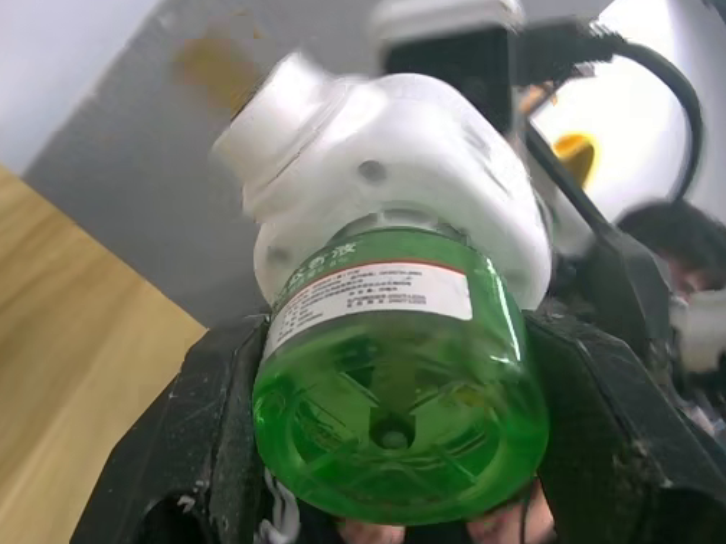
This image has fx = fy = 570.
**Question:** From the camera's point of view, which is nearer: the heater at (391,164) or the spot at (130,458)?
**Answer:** The spot at (130,458).

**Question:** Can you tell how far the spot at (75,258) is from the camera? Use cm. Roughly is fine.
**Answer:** 53 cm.

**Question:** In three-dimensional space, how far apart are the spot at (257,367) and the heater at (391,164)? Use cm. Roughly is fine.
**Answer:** 4 cm.

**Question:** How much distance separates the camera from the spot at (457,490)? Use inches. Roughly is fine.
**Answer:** 3 in.

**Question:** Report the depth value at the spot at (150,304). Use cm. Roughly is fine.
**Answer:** 56 cm.

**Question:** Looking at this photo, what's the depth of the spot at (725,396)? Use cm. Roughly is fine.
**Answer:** 26 cm.

